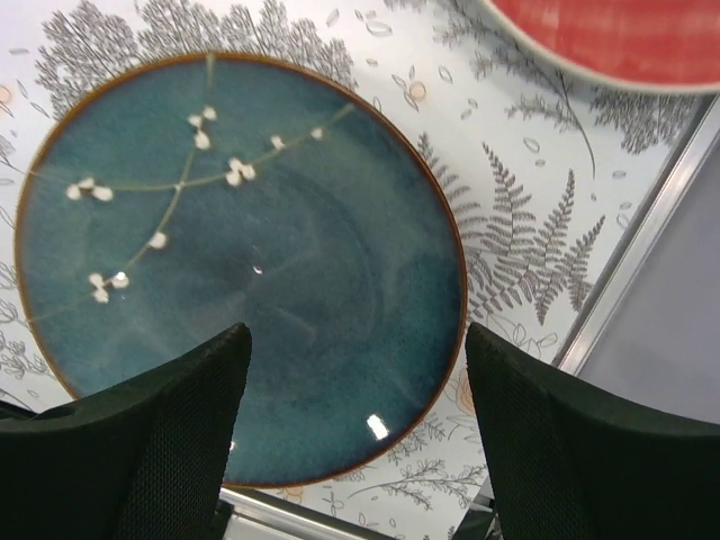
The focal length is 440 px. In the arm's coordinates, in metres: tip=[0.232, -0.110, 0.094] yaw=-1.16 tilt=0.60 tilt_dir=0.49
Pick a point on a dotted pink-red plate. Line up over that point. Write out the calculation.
Dotted pink-red plate: at (648, 45)
Spot straight below the gripper: (366, 275)
Offset right in the image ≈ 0.112 m
Offset up in the image ≈ 0.099 m
Image right, in the arm's axes = (cos(yaw), sin(yaw)) = (cos(-1.16), sin(-1.16)) = (0.399, -0.917)
Image up, in the arm's axes = (-sin(yaw), cos(yaw)) = (0.917, 0.399)
Move = offset right · image right + offset up · image up = 0.112 · (0.399, -0.917) + 0.099 · (0.917, 0.399) = (0.135, -0.063) m
Target = tip + move = (0.232, -0.110) + (0.135, -0.063) = (0.367, -0.173) m
Length of the move = √(0.135² + (-0.063)²) = 0.149 m
Lined up before moving (within 0.02 m)? 0.149 ≥ 0.02, so no
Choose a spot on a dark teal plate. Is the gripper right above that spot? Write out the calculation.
Dark teal plate: at (155, 241)
Spot straight below the gripper: (366, 275)
Offset right in the image ≈ -0.106 m
Offset up in the image ≈ 0.015 m
Image right, in the arm's axes = (cos(yaw), sin(yaw)) = (cos(-1.16), sin(-1.16)) = (0.399, -0.917)
Image up, in the arm's axes = (-sin(yaw), cos(yaw)) = (0.917, 0.399)
Move = offset right · image right + offset up · image up = -0.106 · (0.399, -0.917) + 0.015 · (0.917, 0.399) = (-0.029, 0.103) m
Target = tip + move = (0.232, -0.110) + (-0.029, 0.103) = (0.203, -0.007) m
Length of the move = √((-0.029)² + 0.103²) = 0.107 m
Lined up (within 0.02 m)? 0.107 ≥ 0.02, so no
